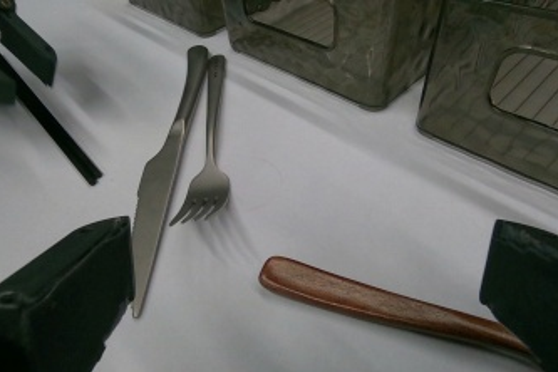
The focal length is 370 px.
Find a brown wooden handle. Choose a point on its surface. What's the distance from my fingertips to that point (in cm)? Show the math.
Where the fingertips would meet: at (297, 222), depth: about 11.2 cm
Brown wooden handle: at (382, 304), depth: about 14.2 cm
Forward = object depth - fingertip depth = 14.2 - 11.2 = 3.0 cm
Right of the fingertips: about 3.6 cm
Down from the fingertips: about 3.4 cm
Straight-line distance = sqrt(forward^2 + right^2 + down^2) = sqrt(3.0^2 + 3.6^2 + 3.4^2) = 5.8 cm
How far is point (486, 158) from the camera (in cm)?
19.0
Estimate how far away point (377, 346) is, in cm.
13.7
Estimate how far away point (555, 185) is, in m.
0.17
